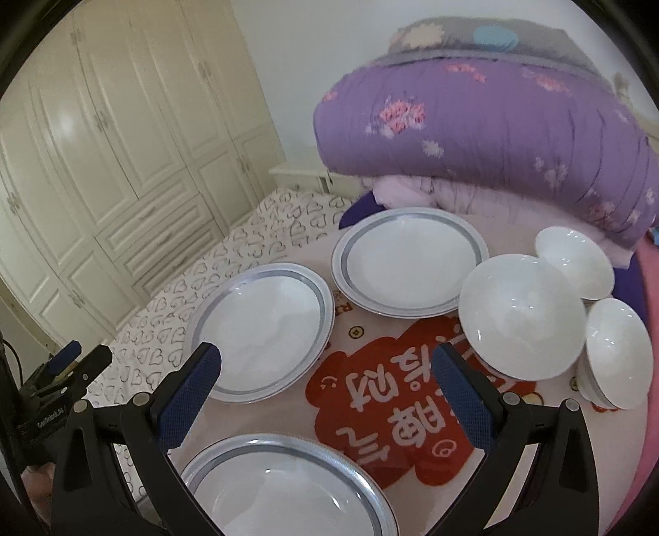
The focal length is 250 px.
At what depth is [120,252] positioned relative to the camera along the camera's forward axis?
121.6 centimetres

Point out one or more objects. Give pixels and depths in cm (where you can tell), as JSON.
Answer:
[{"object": "large bowl", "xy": [522, 317], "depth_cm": 18.4}, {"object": "purple quilt", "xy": [495, 123], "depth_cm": 33.7}, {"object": "round table", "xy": [623, 447]}]

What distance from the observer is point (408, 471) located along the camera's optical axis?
0.147 meters

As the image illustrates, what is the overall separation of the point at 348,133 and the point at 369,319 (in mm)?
499

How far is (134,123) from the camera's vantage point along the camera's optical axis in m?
1.020

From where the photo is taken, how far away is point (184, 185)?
4.627ft

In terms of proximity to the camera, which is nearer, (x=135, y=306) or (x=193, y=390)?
(x=193, y=390)

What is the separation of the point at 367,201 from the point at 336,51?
1.019 m

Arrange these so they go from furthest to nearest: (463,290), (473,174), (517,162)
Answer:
(473,174), (517,162), (463,290)

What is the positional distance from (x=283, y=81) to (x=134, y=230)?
1371 millimetres

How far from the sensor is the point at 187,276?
122.2cm

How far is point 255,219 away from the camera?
143.3 centimetres

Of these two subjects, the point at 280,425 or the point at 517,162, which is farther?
the point at 517,162

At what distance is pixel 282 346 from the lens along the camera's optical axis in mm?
276

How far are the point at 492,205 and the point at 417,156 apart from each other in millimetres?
229

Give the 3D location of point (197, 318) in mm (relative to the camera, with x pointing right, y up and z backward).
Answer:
(-168, -65, -304)

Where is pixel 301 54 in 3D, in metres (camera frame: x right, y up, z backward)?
(-0.135, 1.290, -1.111)

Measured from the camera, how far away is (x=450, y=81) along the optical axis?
0.389 meters
